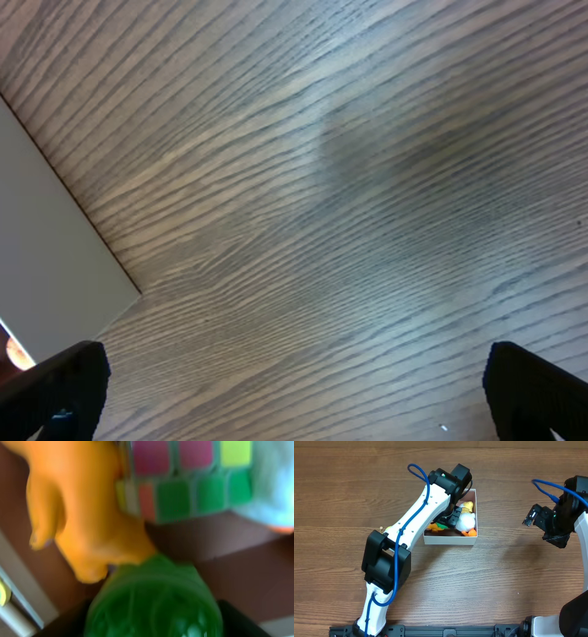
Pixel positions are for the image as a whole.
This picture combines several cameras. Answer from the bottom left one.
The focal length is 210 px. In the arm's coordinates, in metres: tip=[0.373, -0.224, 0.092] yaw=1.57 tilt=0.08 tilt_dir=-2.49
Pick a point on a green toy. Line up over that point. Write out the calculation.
Green toy: pixel (151, 603)
Going straight down, the gripper lands at: (160, 528)
Error right in the image ≈ 0.001 m
Error up in the image ≈ 0.017 m (measured parallel to the ground, though from here the point appears below the landing spot)
Image right, in the arm's axes = (cos(yaw), sin(yaw)) = (cos(1.57), sin(1.57)) = (0.001, 1.000)
Image up, in the arm's axes = (-sin(yaw), cos(yaw)) = (-1.000, 0.001)
Move = error right × image right + error up × image up = 0.001 × (0.001, 1.000) + 0.017 × (-1.000, 0.001) = (-0.017, 0.001) m
Target = tip + move = (0.373, -0.224) + (-0.017, 0.001) = (0.356, -0.223) m
Length of the move = √((-0.017)² + 0.001²) = 0.017 m
Already lined up (within 0.02 m)? 0.017 < 0.02, so yes
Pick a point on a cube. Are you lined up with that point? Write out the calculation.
Cube: pixel (187, 466)
Going straight down, the gripper lands at: (160, 528)
Error right in the image ≈ 0.013 m
Error up in the image ≈ 0.059 m
Image right, in the arm's axes = (cos(yaw), sin(yaw)) = (cos(1.57), sin(1.57)) = (0.001, 1.000)
Image up, in the arm's axes = (-sin(yaw), cos(yaw)) = (-1.000, 0.001)
Move = error right × image right + error up × image up = 0.013 × (0.001, 1.000) + 0.059 × (-1.000, 0.001) = (-0.059, 0.013) m
Target = tip + move = (0.373, -0.224) + (-0.059, 0.013) = (0.314, -0.211) m
Length of the move = √((-0.059)² + 0.013²) = 0.060 m
Lined up (within 0.02 m)? 0.060 ≥ 0.02, so no
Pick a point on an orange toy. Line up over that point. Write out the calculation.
Orange toy: pixel (77, 499)
Going straight down, the gripper lands at: (160, 528)
Error right in the image ≈ -0.042 m
Error up in the image ≈ 0.040 m
Image right, in the arm's axes = (cos(yaw), sin(yaw)) = (cos(1.57), sin(1.57)) = (0.001, 1.000)
Image up, in the arm's axes = (-sin(yaw), cos(yaw)) = (-1.000, 0.001)
Move = error right × image right + error up × image up = -0.042 × (0.001, 1.000) + 0.040 × (-1.000, 0.001) = (-0.040, -0.042) m
Target = tip + move = (0.373, -0.224) + (-0.040, -0.042) = (0.333, -0.266) m
Length of the move = √((-0.040)² + (-0.042)²) = 0.058 m
Already lined up (within 0.02 m)? 0.058 ≥ 0.02, so no
